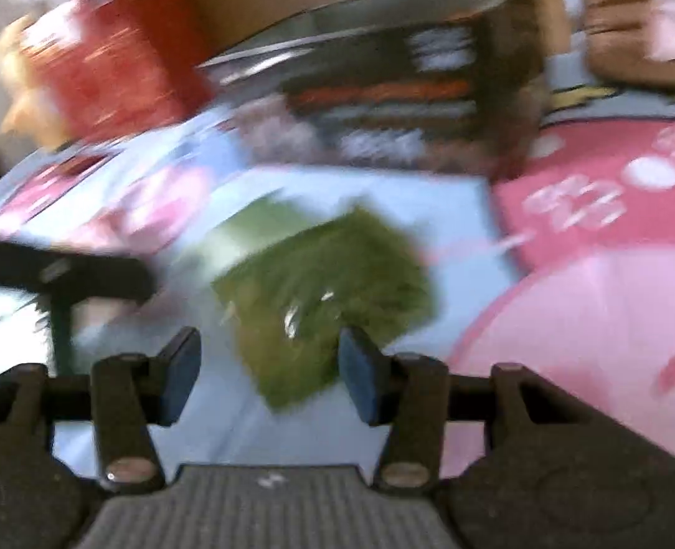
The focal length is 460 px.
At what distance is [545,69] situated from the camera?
0.869 feet

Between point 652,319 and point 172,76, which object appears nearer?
point 652,319

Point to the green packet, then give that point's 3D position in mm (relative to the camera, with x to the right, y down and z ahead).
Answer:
[324,276], at (-5, 1, 191)

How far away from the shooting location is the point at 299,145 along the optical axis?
0.974 feet

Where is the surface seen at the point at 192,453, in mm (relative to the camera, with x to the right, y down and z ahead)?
(-53, 71, 164)

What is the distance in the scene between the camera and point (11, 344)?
0.829ft

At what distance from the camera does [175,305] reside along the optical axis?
0.761 ft

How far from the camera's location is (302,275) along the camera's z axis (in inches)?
7.62

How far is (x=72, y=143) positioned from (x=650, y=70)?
2.392 ft

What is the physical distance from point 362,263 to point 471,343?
0.186 ft

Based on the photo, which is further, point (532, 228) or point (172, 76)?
point (172, 76)

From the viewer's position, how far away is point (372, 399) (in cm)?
9.8

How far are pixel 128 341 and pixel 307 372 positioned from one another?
0.11m

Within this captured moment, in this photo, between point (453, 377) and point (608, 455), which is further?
point (453, 377)

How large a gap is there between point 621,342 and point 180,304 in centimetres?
20.3

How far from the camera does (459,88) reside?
0.677 feet

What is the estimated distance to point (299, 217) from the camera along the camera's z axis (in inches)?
8.84

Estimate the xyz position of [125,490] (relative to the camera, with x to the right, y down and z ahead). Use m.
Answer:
(-0.027, 0.030, 0.054)

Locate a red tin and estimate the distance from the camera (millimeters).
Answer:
(118, 46), 441 millimeters
